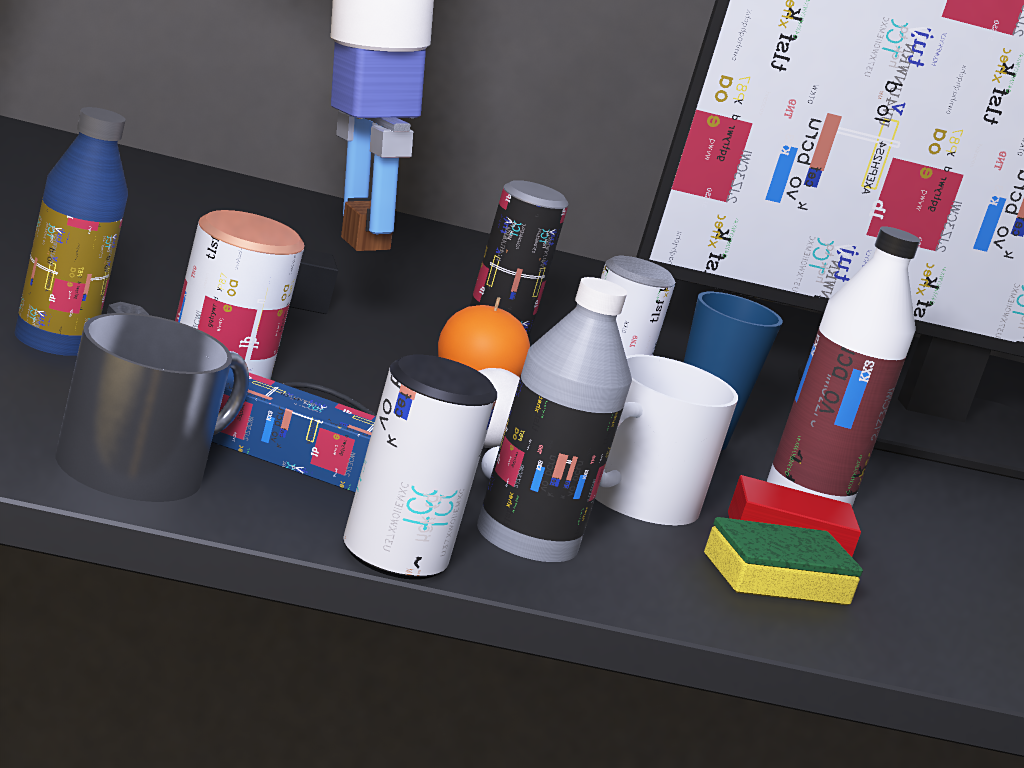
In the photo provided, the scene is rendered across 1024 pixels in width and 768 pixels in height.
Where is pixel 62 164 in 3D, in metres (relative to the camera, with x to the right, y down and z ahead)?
(-0.300, -0.146, 1.448)

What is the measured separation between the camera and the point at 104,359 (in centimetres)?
127.5

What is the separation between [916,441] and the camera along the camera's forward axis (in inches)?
70.44

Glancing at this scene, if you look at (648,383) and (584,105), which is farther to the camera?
(584,105)

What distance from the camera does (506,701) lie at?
2.24 metres

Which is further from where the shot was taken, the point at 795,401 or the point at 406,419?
the point at 795,401

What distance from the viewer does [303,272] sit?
5.550ft

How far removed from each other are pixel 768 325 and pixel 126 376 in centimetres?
54.8

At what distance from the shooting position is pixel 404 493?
127.5 centimetres

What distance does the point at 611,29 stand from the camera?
6.552 feet

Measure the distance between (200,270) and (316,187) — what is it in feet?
1.85

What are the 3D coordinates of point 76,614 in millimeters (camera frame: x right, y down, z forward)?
(-434, 229, 2162)

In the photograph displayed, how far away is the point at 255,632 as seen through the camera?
2.19m

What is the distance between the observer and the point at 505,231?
169.5cm

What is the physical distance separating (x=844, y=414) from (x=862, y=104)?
302mm

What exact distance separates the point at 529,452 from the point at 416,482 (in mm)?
110

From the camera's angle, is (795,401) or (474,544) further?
(795,401)
